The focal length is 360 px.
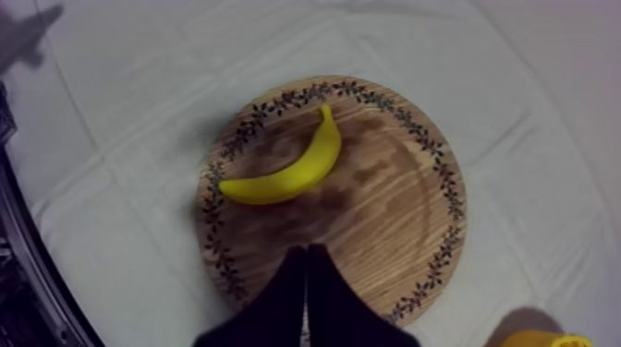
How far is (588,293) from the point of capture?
1.401 ft

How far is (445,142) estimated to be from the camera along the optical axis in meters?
0.41

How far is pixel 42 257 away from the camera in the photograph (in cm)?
34.0

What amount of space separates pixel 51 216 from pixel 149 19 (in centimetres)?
28.0

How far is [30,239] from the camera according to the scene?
13.38 inches

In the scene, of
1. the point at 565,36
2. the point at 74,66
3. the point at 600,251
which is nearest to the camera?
the point at 74,66

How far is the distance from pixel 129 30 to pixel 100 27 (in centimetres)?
5.1

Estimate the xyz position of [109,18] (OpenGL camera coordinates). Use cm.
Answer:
(-28.6, 21.2, -39.2)

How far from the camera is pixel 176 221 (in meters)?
0.37

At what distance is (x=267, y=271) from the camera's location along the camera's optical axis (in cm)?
37.3

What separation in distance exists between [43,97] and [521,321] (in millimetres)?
713

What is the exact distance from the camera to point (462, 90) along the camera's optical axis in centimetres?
43.5

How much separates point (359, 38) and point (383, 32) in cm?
3.3

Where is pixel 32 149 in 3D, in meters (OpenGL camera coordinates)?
(-0.372, 0.033, -0.354)

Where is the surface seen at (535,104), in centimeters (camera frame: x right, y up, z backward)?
(31.3, 10.3, -45.0)

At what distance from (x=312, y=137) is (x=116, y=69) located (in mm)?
263

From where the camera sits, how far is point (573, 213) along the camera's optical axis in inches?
17.21

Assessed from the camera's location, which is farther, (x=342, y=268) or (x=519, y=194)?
(x=519, y=194)

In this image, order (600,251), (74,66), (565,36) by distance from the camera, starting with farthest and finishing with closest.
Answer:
(565,36)
(600,251)
(74,66)

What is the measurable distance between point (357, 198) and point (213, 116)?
0.19 meters

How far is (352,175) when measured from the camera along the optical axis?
0.40 metres

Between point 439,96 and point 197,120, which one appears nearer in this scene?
point 197,120
